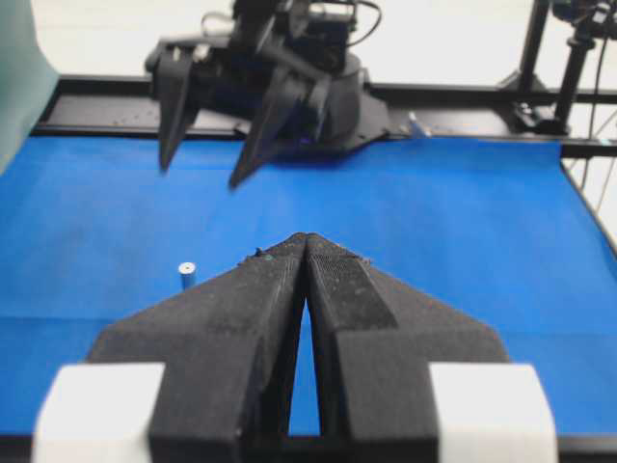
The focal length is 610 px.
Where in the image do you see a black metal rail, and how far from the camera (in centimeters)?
(463, 95), 88.0 centimeters

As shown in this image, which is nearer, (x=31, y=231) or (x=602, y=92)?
(x=31, y=231)

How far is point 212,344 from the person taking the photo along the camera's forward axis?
0.199 feet

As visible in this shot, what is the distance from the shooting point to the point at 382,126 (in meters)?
0.776

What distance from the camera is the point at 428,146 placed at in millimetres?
764

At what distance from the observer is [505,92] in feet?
2.893

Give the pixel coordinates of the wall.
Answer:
(443, 40)

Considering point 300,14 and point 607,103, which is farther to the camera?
point 607,103

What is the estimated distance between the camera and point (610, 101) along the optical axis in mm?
900

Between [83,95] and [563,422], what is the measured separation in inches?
28.51

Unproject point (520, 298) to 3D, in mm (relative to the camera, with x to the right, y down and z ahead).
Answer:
(203, 64, 557)

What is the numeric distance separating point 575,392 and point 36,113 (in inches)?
26.88

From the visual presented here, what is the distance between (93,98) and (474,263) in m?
0.567

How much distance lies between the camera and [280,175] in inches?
28.01

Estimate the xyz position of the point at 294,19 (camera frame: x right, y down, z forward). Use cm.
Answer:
(-0.2, -16.3, 48.2)

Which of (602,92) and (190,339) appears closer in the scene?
(190,339)

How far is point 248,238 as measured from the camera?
0.613m

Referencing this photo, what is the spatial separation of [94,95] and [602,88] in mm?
775

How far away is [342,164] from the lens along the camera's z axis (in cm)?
73.7
